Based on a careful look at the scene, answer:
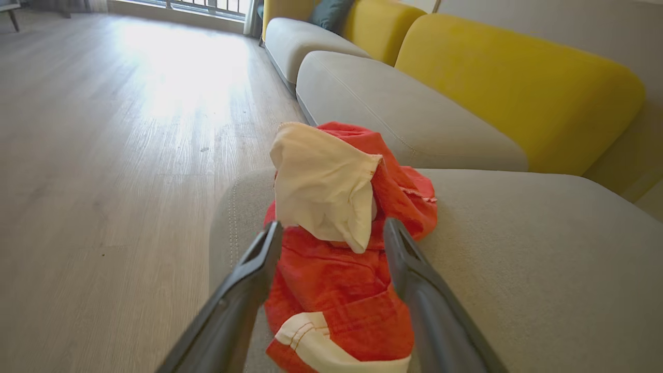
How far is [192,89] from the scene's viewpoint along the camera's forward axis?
56.35 inches

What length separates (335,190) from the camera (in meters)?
0.179

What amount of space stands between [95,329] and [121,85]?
129.1 centimetres

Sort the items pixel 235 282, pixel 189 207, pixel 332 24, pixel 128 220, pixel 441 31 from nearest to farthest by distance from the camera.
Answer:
pixel 235 282
pixel 128 220
pixel 189 207
pixel 441 31
pixel 332 24

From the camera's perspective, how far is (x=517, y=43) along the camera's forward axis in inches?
37.02

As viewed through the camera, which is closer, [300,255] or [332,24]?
[300,255]

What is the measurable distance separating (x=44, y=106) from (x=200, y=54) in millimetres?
1224

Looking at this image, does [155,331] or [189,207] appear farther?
[189,207]

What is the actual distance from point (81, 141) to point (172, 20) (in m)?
2.578

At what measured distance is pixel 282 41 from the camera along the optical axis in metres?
1.772

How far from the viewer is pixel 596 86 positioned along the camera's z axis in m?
0.756

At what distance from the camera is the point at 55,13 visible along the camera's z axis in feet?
6.888

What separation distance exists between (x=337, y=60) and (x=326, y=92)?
0.855 feet

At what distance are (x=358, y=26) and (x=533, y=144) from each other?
152.3 centimetres

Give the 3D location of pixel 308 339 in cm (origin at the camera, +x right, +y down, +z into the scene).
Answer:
(-1.4, 9.9, 16.4)

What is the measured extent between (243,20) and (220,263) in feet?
11.451

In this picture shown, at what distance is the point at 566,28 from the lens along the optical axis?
1045 millimetres

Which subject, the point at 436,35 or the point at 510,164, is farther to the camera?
the point at 436,35

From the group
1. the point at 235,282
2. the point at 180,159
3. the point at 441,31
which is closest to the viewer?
the point at 235,282

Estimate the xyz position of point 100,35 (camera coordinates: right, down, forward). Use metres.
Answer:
(-1.725, -1.130, 1.833)

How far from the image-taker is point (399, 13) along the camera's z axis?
1.513 m

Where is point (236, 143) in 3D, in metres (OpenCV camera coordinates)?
(-0.400, -0.180, 1.093)

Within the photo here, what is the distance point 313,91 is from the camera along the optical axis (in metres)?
1.200
